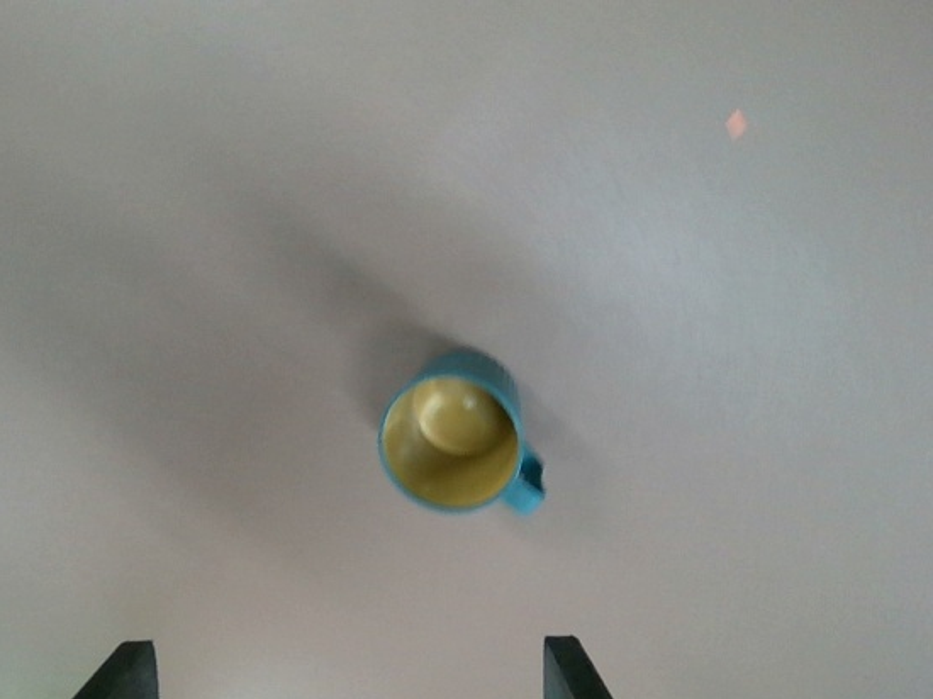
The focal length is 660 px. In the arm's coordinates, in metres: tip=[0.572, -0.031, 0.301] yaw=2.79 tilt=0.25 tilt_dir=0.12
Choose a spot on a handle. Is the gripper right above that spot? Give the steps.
Handle: pixel (523, 496)
Where the gripper would land: (469, 400)
Error right in the image ~ 0.038 m
Error up in the image ~ -0.046 m
Image right, in the arm's axes = (cos(yaw), sin(yaw)) = (cos(2.79), sin(2.79)) = (-0.939, 0.344)
Image up, in the arm's axes = (-sin(yaw), cos(yaw)) = (-0.344, -0.939)
Move = error right * image right + error up * image up = 0.038 * (-0.939, 0.344) + (-0.046) * (-0.344, -0.939) = (-0.020, 0.056) m
Goal = tip + move = (0.572, -0.031) + (-0.020, 0.056) = (0.552, 0.025) m
Length of the move = sqrt((-0.020)**2 + 0.056**2) = 0.059 m
Lined up (within 0.02 m)? 0.059 >= 0.02, so no
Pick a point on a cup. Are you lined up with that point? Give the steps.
Cup: pixel (455, 450)
Where the gripper would land: (469, 400)
Error right in the image ~ -0.009 m
Error up in the image ~ -0.035 m
Image right, in the arm's axes = (cos(yaw), sin(yaw)) = (cos(2.79), sin(2.79)) = (-0.939, 0.344)
Image up, in the arm's axes = (-sin(yaw), cos(yaw)) = (-0.344, -0.939)
Move = error right * image right + error up * image up = -0.009 * (-0.939, 0.344) + (-0.035) * (-0.344, -0.939) = (0.020, 0.030) m
Goal = tip + move = (0.572, -0.031) + (0.020, 0.030) = (0.592, -0.001) m
Length of the move = sqrt(0.020**2 + 0.030**2) = 0.036 m
Lined up (within 0.02 m)? 0.036 >= 0.02, so no
